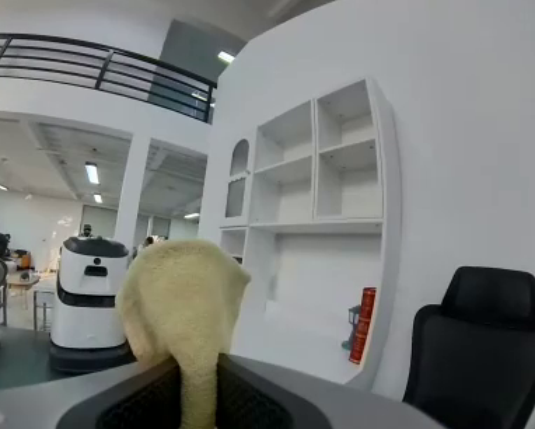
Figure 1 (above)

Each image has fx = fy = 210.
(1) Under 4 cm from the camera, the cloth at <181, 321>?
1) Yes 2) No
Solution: 2) No
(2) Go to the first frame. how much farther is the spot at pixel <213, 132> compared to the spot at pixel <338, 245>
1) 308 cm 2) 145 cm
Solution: 2) 145 cm
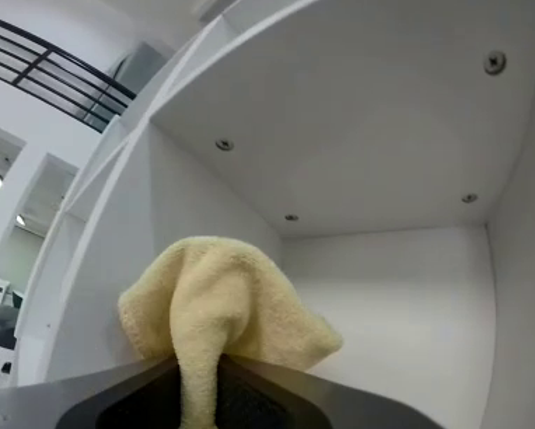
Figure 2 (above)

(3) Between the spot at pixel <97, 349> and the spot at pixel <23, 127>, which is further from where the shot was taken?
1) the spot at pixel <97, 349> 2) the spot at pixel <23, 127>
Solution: 2) the spot at pixel <23, 127>
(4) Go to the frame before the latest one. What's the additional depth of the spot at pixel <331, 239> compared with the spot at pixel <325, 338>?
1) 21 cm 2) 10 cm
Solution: 1) 21 cm
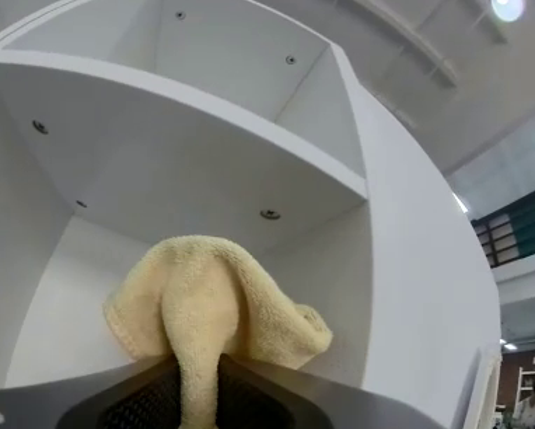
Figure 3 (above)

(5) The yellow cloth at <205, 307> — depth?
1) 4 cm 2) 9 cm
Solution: 2) 9 cm
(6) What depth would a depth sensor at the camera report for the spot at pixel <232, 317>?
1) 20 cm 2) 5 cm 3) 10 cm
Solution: 3) 10 cm
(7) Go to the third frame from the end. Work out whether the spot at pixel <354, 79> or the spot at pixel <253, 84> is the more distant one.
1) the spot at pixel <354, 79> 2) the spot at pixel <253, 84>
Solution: 2) the spot at pixel <253, 84>
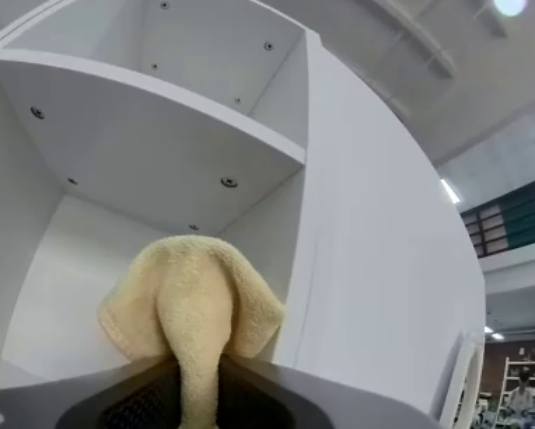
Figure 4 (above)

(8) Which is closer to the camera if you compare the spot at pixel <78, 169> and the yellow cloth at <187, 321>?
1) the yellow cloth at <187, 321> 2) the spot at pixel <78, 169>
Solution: 1) the yellow cloth at <187, 321>
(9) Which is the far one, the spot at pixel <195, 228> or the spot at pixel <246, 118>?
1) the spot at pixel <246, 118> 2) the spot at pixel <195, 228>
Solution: 2) the spot at pixel <195, 228>
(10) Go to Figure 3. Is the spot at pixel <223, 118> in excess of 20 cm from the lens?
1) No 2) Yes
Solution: 1) No
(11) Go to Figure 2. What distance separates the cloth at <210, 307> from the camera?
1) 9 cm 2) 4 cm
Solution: 1) 9 cm
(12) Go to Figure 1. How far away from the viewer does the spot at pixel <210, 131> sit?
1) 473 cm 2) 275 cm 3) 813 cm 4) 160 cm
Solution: 2) 275 cm
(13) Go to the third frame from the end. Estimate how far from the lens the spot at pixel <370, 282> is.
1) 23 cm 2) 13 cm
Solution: 1) 23 cm
